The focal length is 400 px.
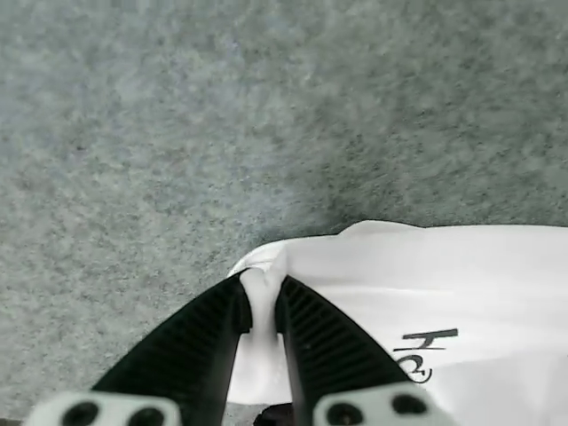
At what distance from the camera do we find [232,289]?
0.392 feet

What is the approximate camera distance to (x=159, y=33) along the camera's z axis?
12.6 cm

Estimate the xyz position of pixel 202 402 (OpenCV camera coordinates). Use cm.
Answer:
(-1.4, 3.7, 7.8)

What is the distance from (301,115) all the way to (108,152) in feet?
0.228

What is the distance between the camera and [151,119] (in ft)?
0.457

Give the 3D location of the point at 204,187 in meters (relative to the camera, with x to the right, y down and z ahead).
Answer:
(-0.027, -0.008, 0.153)

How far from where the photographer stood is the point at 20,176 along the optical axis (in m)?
0.147

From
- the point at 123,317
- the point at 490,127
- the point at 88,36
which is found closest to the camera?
the point at 88,36

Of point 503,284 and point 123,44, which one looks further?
point 503,284

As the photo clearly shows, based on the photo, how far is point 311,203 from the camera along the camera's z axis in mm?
159

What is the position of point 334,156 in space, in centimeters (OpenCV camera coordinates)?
(2.2, -1.9, 15.0)

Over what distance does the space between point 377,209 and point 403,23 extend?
0.067 metres

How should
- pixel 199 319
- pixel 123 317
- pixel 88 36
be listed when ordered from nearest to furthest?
pixel 199 319 → pixel 88 36 → pixel 123 317

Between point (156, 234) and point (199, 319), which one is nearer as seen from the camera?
point (199, 319)

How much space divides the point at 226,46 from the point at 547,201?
0.459ft

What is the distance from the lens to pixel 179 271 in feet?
0.564

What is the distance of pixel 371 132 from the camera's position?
0.146m

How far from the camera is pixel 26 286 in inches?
6.75

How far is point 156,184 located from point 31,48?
58mm

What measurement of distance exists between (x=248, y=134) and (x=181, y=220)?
45 mm

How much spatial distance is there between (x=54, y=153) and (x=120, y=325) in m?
0.084

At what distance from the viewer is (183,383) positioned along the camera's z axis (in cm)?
8.2

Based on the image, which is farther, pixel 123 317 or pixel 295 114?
pixel 123 317
